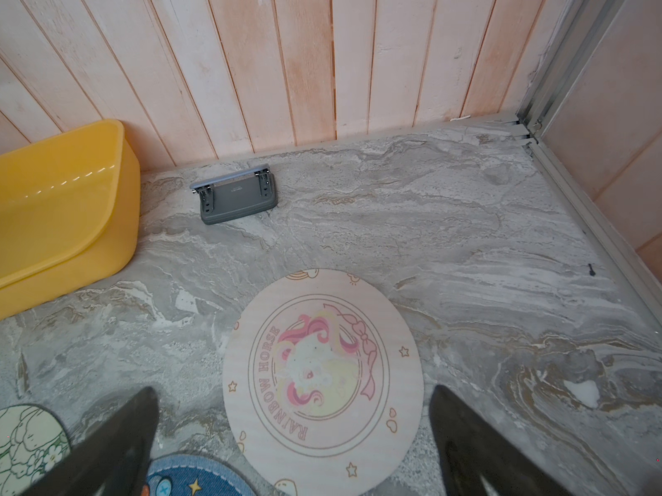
Query: the grey hole punch at pixel [237, 201] vs the rainbow-horse coaster at pixel [323, 377], which is further away
A. the grey hole punch
B. the rainbow-horse coaster
Result: A
Query: What's the camera's distance to the point at [306, 49]?
A. 335 millimeters
B. 168 millimeters
C. 84 millimeters
Result: A
Query: How far off is the point at [336, 421] from whoever took this picture?
A. 235 millimeters
B. 463 millimeters
Result: A
